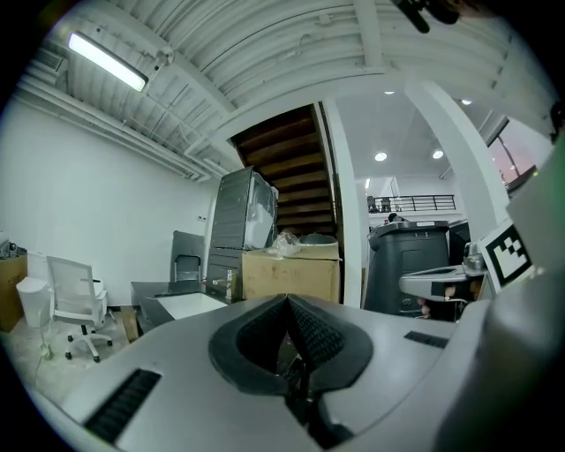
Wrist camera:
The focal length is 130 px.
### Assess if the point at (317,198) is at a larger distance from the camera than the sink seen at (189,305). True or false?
True.

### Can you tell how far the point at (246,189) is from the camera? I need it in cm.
126.5 cm.

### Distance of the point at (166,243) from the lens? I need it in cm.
Roughly 196.2 cm.

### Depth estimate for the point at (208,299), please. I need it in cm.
That's 66.4 cm.

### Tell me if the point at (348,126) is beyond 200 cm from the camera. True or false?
True.

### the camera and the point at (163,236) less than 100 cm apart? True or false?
False.

